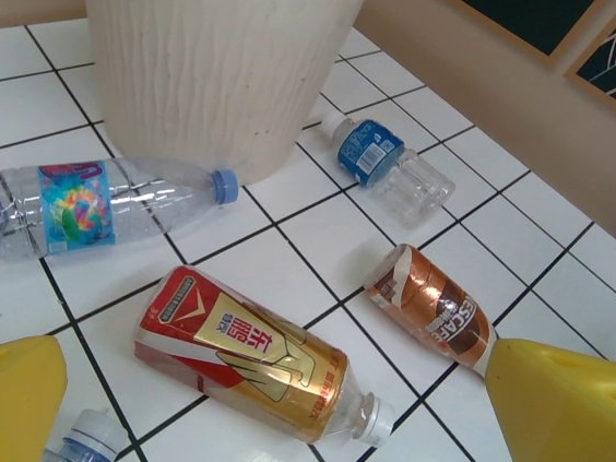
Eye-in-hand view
Q1. Work out how far the gripper fingertips are from the red-and-gold bottle at pixel (251,357). Reply in plain English.
A1. The straight-line distance between the gripper tips and the red-and-gold bottle at pixel (251,357) is 19.2 cm.

Q2. how far do I still have to push forward to be even with the blue-label bottle at pixel (98,205)
Reply in plain English.
A2. Along the gripper's pointing direction, the blue-label bottle at pixel (98,205) lies ahead of the fingertips by 21.7 cm.

Q3. Left or right of the claw is the brown bottle at pixel (436,310)? Reply in plain English.
A3. Horizontally, the brown bottle at pixel (436,310) is offset from the gripper to the right.

Q4. Still short of the brown bottle at pixel (436,310) after the jaws advance 10 cm straight ahead?
A4. yes

Q5. The blue-label bottle at pixel (98,205) - right of the hand or not?
A5. no

